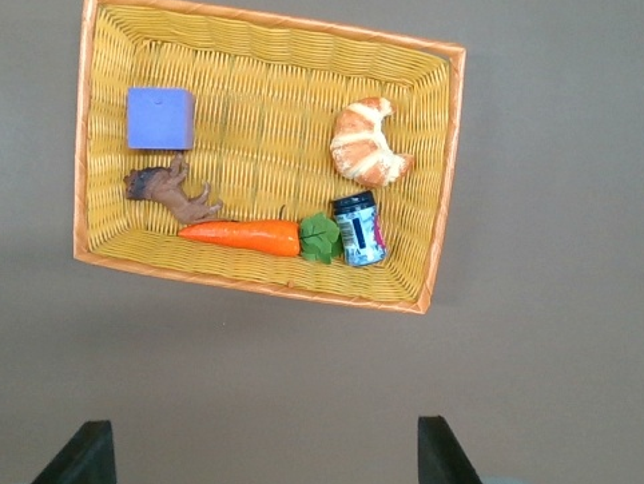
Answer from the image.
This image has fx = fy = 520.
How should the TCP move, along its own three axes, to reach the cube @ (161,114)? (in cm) 13.3 centimeters left / 14.3 centimeters up / 39.4 centimeters forward
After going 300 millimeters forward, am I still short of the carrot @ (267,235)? yes
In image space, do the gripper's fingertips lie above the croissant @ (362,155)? no
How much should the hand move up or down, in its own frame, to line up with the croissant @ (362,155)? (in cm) 10.1 centimeters up
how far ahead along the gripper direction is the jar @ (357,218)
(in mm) 408 millimeters
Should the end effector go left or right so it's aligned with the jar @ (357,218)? right
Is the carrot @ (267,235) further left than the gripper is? yes
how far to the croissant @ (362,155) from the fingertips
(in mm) 425 millimeters
